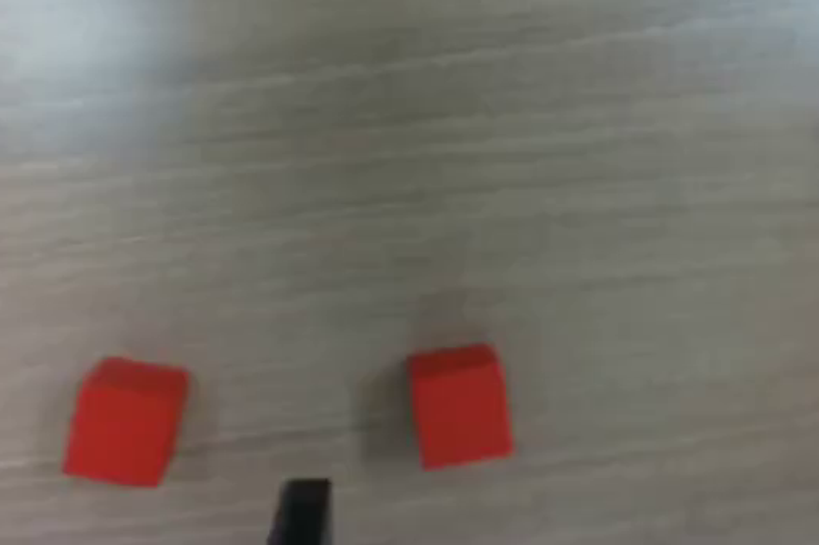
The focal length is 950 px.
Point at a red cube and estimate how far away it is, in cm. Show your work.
Position in the image: (131, 402)
Edge pixels: (115, 483), (138, 362)
Size in the image = √((138 - 115)² + (483 - 362)²) = 123 px
Actual size ≈ 3.3 cm
Depth = focal length × actual size / size in the image = 950 × 3.3 / 123 = 25.5 cm
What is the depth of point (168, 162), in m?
0.28
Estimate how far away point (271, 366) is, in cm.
28.1
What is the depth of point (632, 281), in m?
0.29
